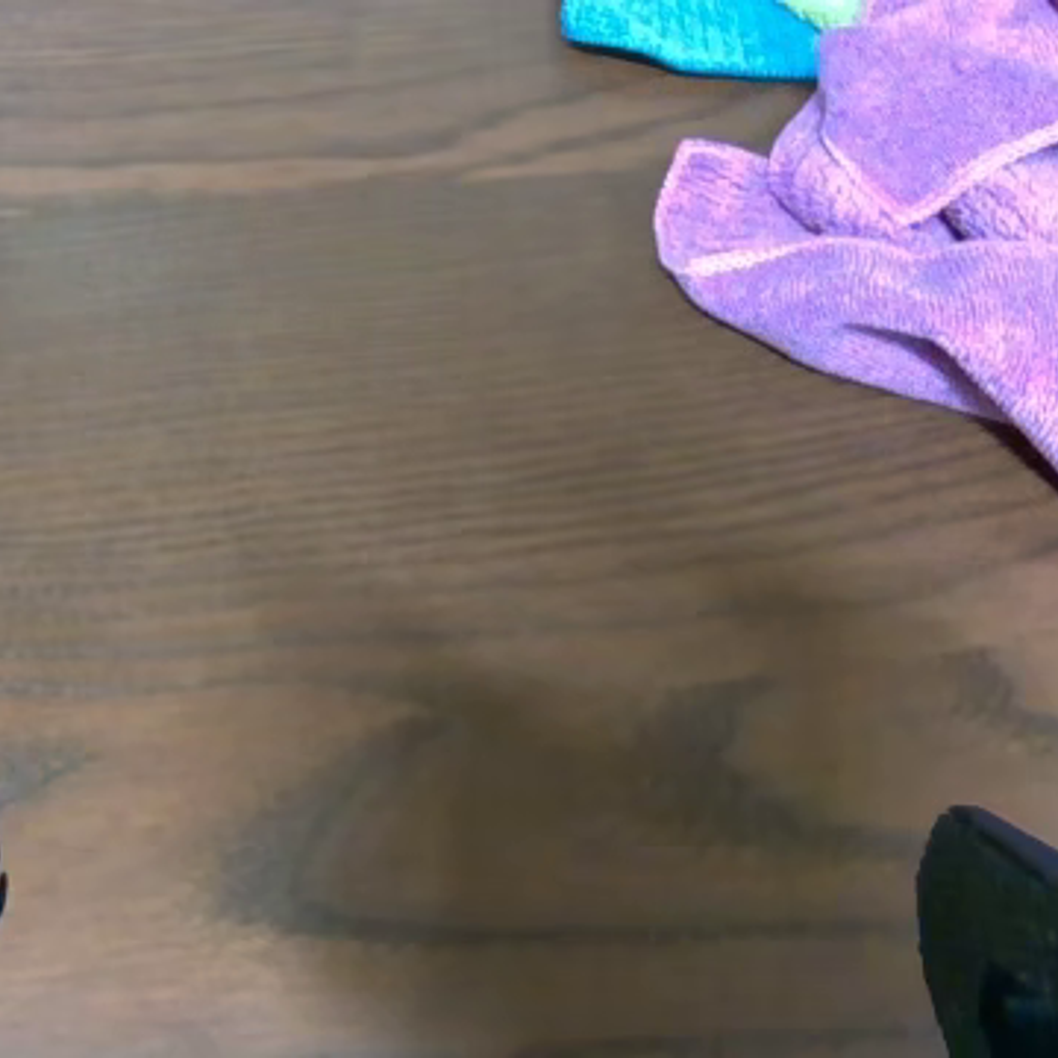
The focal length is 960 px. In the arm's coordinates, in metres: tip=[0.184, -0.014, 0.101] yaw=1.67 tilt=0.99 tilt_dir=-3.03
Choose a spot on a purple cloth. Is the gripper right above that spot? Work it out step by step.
Purple cloth: at (985, 248)
Spot straight below the gripper: (459, 1001)
Gap right in the picture ≈ 0.132 m
Gap up in the picture ≈ 0.169 m
Picture right, in the arm's axes = (cos(yaw), sin(yaw)) = (cos(1.67), sin(1.67)) = (-0.099, 0.995)
Picture up, in the arm's axes = (-sin(yaw), cos(yaw)) = (-0.995, -0.099)
Move = gap right · picture right + gap up · picture up = 0.132 · (-0.099, 0.995) + 0.169 · (-0.995, -0.099) = (-0.181, 0.115) m
Goal = tip + move = (0.184, -0.014) + (-0.181, 0.115) = (0.003, 0.101) m
Length of the move = √((-0.181)² + 0.115²) = 0.214 m
Lined up (within 0.02 m)? 0.214 ≥ 0.02, so no
